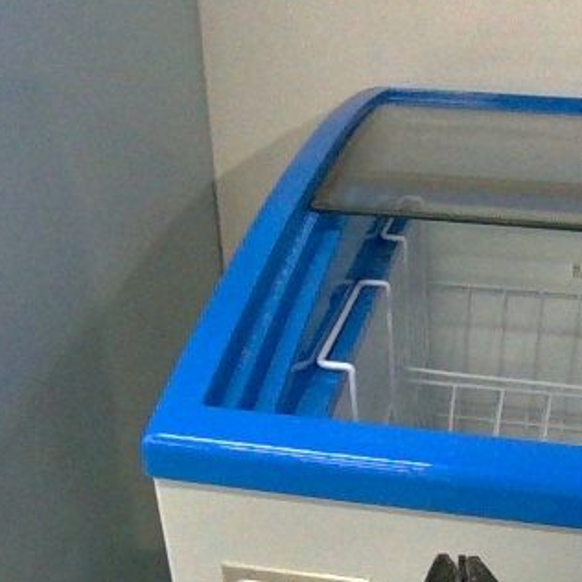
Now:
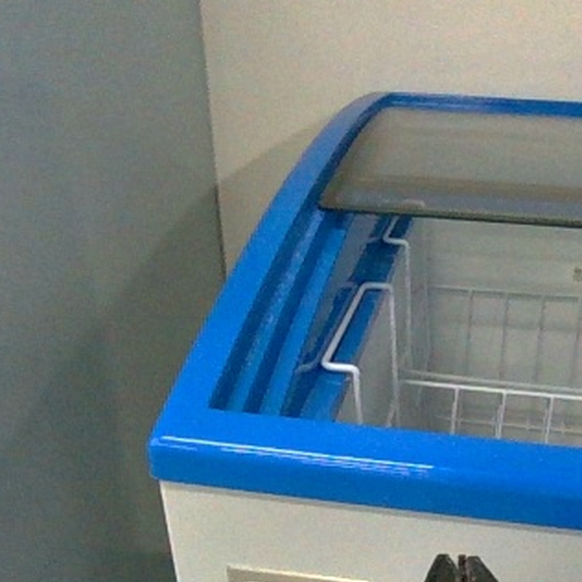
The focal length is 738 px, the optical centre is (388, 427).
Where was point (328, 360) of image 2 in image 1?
[324, 358]
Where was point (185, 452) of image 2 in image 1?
[180, 449]
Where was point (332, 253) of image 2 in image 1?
[327, 250]
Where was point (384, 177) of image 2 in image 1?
[379, 176]
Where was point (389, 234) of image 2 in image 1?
[387, 231]
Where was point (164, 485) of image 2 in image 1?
[159, 482]
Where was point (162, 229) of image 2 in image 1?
[160, 226]
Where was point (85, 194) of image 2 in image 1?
[82, 190]
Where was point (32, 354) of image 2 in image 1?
[28, 352]
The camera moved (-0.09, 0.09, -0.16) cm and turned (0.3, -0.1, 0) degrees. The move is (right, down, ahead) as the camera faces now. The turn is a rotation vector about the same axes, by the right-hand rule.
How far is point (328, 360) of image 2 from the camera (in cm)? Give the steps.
Same point in image 1: (324, 358)
Lens distortion: small
With the camera's turn undone = (324, 358) rotated by (-0.3, 0.1, 0) degrees = (325, 362)
Parallax in x = 325 − 328 = -3 px, too small to triangulate
Depth ≈ 41.9 cm
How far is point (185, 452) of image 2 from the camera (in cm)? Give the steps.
Same point in image 1: (180, 449)
Lens distortion: small
With the camera's turn undone = (180, 449) rotated by (-0.3, 0.1, 0) degrees = (181, 453)
Parallax in x = 181 − 185 = -4 px, too small to triangulate
Depth ≈ 30.7 cm
